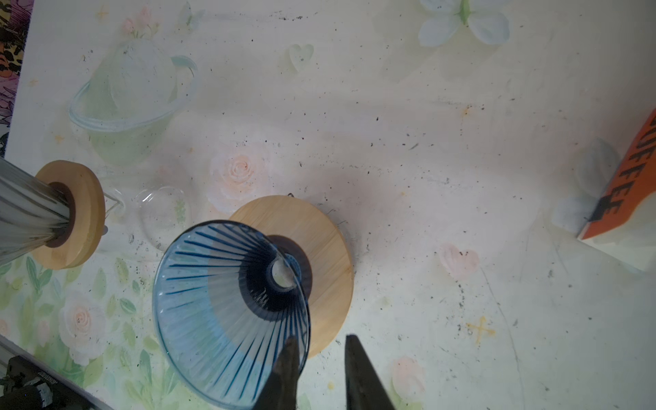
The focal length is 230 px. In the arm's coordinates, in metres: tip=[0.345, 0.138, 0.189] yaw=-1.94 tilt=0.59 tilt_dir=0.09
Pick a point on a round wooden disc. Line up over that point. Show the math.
Round wooden disc: pixel (281, 215)
Spot straight below the gripper: (347, 298)
Gap right in the image ≈ -0.050 m
Gap up in the image ≈ 0.055 m
Image right, in the arm's axes = (cos(yaw), sin(yaw)) = (cos(-1.94), sin(-1.94)) = (-0.361, -0.933)
Image up, in the arm's axes = (-sin(yaw), cos(yaw)) = (0.933, -0.361)
Move = gap right × image right + gap up × image up = -0.050 × (-0.361, -0.933) + 0.055 × (0.933, -0.361) = (0.069, 0.027) m
New position = tip + move = (0.345, 0.138) + (0.069, 0.027) = (0.414, 0.165) m
Distance to move = √(0.069² + 0.027²) = 0.074 m
Lined up to begin with (within 0.02 m)? 0.074 ≥ 0.02, so no
